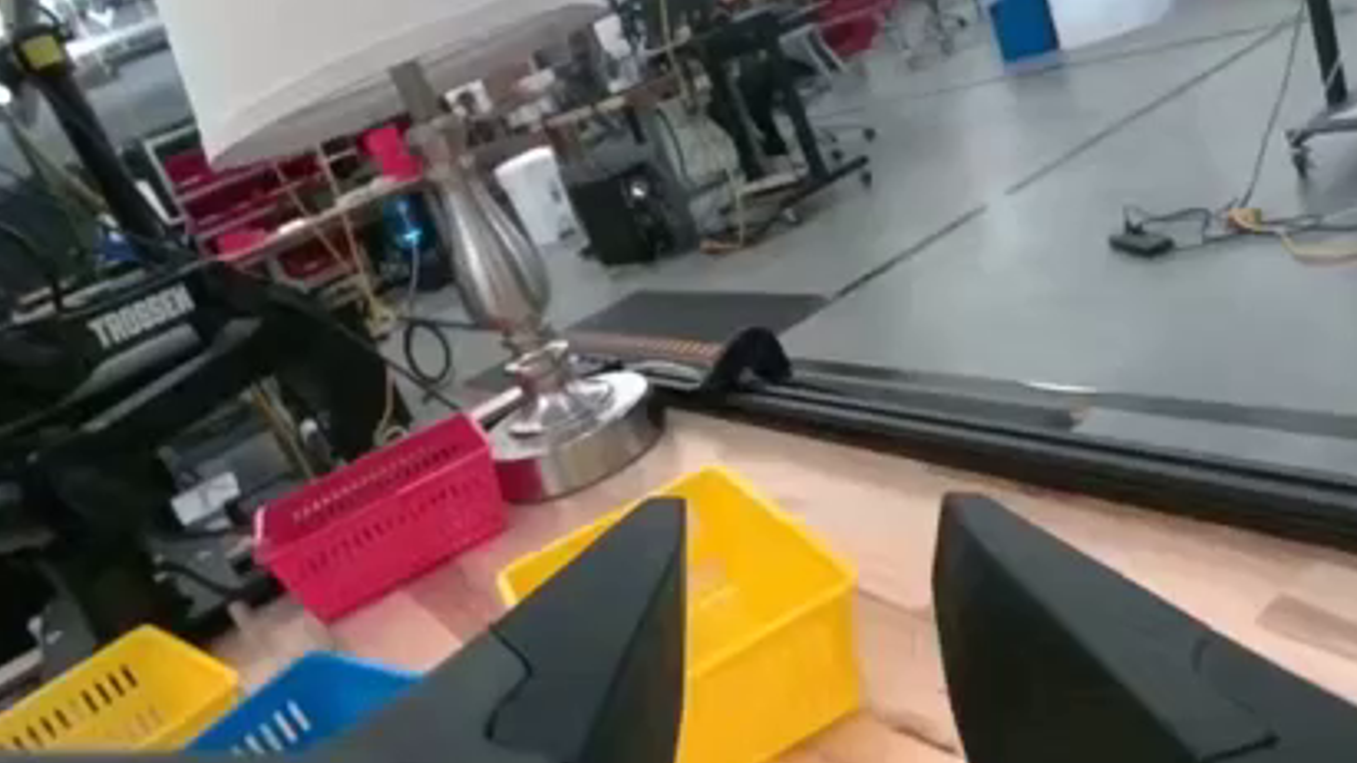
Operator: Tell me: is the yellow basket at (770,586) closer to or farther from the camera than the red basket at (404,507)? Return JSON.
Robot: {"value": "closer"}
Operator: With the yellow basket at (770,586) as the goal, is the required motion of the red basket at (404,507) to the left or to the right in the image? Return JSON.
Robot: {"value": "right"}
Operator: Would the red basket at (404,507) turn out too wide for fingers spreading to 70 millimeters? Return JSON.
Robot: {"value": true}
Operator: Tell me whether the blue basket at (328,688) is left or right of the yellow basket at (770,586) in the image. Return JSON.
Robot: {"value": "left"}
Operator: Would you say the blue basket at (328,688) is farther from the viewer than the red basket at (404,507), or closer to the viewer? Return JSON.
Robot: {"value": "closer"}
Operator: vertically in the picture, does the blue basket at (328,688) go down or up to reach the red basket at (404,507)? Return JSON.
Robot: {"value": "up"}
